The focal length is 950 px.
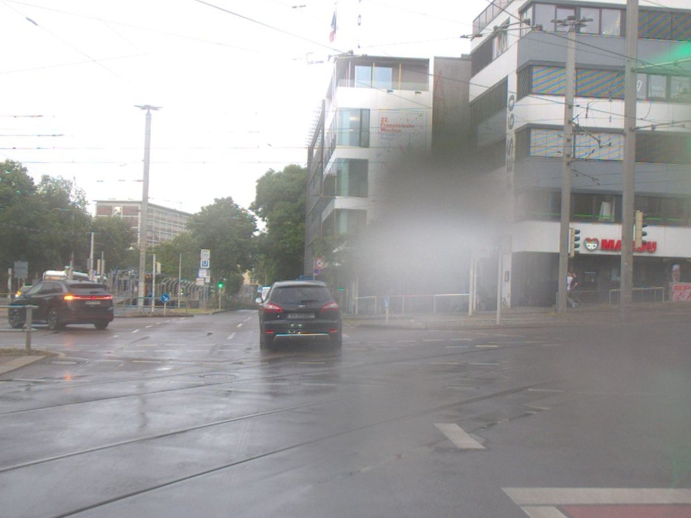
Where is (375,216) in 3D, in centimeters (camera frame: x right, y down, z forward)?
(193, -262, 6100)

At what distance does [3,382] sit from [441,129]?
168 feet

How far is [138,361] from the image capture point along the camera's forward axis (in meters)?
17.6

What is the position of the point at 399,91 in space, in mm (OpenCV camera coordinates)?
(3491, -10280, 61367)

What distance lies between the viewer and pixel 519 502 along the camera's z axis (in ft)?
22.6

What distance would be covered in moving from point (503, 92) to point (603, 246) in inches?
417

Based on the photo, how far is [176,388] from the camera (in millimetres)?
13341

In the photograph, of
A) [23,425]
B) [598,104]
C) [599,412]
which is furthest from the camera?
[598,104]

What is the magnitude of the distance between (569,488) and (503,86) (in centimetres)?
4879

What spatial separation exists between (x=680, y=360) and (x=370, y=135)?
147 feet

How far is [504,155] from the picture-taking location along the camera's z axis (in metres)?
53.3

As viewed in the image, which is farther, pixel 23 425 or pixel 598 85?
pixel 598 85

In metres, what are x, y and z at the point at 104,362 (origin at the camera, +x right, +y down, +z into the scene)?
(-4.44, 1.82, 17.38)

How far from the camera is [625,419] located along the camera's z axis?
35.7ft

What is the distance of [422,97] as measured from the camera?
6147 centimetres

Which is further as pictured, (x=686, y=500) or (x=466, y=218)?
(x=466, y=218)

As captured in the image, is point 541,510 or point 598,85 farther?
point 598,85

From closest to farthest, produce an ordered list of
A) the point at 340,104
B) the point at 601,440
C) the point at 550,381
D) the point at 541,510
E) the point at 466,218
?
the point at 541,510 → the point at 601,440 → the point at 550,381 → the point at 466,218 → the point at 340,104

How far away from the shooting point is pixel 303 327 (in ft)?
64.1

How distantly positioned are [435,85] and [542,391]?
5059 centimetres

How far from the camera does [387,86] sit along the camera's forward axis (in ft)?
201

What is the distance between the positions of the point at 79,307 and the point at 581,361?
56.2 ft

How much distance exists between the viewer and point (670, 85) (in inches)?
1975
